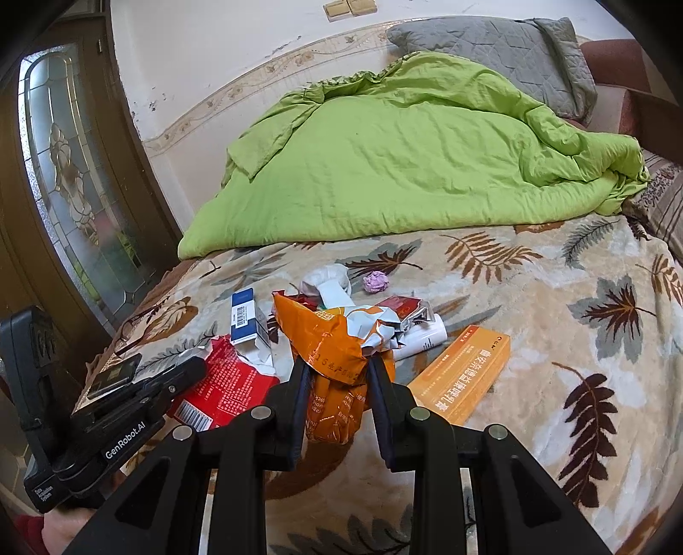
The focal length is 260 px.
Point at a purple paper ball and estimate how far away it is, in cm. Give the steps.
Pixel: (376, 281)
Edges: (363, 285), (388, 278)
Span in the image = √((388 - 363)² + (285 - 278)²) = 26 px
True span ≈ 3.4 cm
Distance from the camera = focal length · true span / span in the image = 260 · 3.4 / 26 = 34.0 cm
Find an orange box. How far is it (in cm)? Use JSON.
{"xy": [465, 376], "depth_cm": 18.0}
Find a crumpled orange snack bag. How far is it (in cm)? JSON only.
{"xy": [333, 342], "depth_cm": 11.4}
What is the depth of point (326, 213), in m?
0.506
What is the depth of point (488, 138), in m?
0.430
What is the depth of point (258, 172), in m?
0.575
